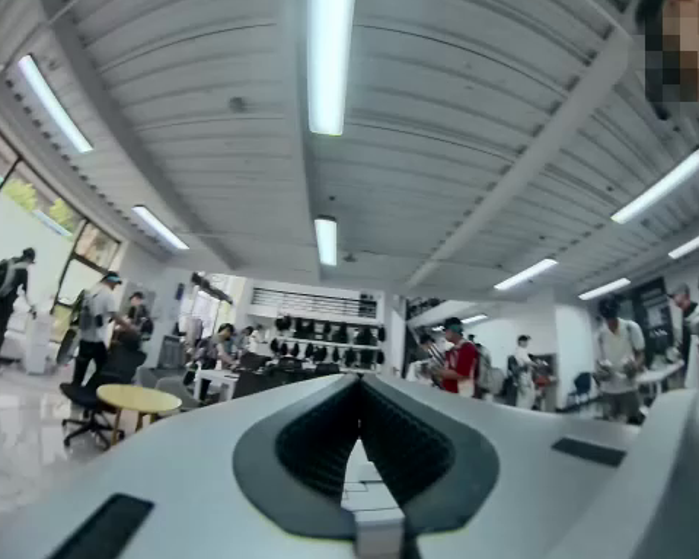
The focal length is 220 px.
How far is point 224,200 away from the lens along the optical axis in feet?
8.185

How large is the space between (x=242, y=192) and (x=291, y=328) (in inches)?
93.65

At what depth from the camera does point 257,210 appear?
8.810 ft

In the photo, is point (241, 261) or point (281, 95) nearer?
point (281, 95)

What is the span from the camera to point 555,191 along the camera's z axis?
1.734 m

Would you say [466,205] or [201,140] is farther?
[466,205]

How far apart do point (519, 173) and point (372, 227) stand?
5.978 ft

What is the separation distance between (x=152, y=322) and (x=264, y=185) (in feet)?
13.169

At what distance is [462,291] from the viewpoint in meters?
4.718

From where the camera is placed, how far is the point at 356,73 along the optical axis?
3.677 feet

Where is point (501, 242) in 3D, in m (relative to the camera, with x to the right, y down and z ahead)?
(2.243, -0.534, 2.828)

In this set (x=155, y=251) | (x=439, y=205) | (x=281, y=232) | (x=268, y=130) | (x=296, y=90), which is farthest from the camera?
(x=155, y=251)

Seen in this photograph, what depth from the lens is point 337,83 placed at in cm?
92.2

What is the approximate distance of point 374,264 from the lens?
3.986 metres

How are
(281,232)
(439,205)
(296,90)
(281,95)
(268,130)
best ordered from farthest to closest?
(281,232)
(439,205)
(268,130)
(281,95)
(296,90)

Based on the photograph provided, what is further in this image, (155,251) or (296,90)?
(155,251)

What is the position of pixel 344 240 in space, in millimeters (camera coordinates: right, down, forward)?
(-78, -585, 3295)

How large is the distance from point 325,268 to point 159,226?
289.6 centimetres

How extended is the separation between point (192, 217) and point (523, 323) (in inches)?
274.50

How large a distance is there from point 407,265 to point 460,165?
7.574ft

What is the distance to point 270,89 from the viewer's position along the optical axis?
1232 mm

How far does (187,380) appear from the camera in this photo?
2.704 m

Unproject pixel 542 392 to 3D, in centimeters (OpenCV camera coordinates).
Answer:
(404.2, 244.5, 346.6)
